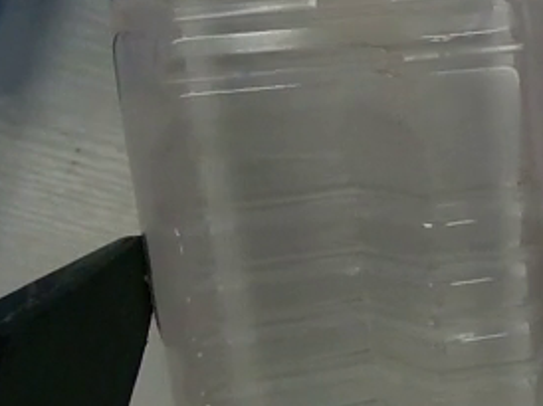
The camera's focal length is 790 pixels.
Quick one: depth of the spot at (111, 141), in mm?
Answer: 208
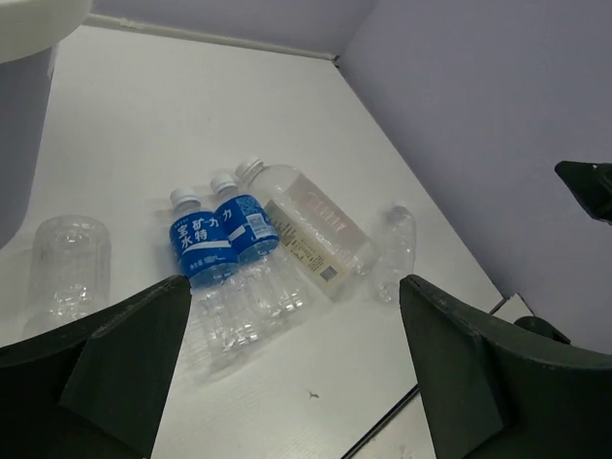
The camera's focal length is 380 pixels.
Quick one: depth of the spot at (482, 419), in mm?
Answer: 75
